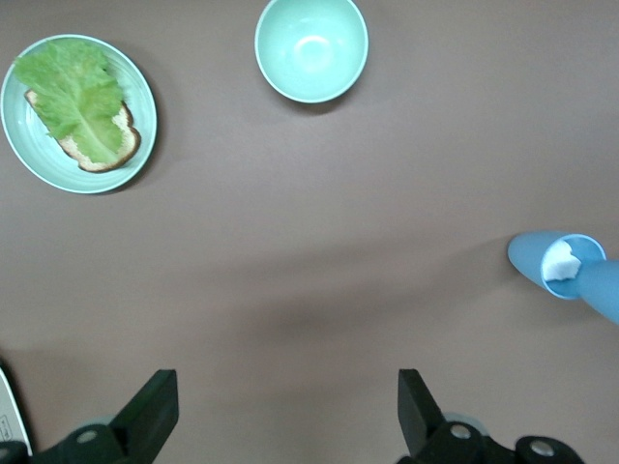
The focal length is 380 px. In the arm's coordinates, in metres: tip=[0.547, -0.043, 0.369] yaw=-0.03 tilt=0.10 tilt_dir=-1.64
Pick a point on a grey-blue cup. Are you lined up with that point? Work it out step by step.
Grey-blue cup: pixel (527, 248)
Spot straight below the gripper: (306, 231)
Error right in the picture ≈ 0.287 m
Error up in the picture ≈ -0.018 m
Picture right, in the arm's axes = (cos(yaw), sin(yaw)) = (cos(-0.03), sin(-0.03)) = (1.000, -0.030)
Picture up, in the arm's axes = (-sin(yaw), cos(yaw)) = (0.030, 1.000)
Move = error right * picture right + error up * picture up = 0.287 * (1.000, -0.030) + (-0.018) * (0.030, 1.000) = (0.286, -0.027) m
Target = tip + move = (0.547, -0.043) + (0.286, -0.027) = (0.833, -0.070) m
Length of the move = sqrt(0.286^2 + (-0.027)^2) = 0.287 m
Lined up (within 0.02 m)? 0.287 >= 0.02, so no
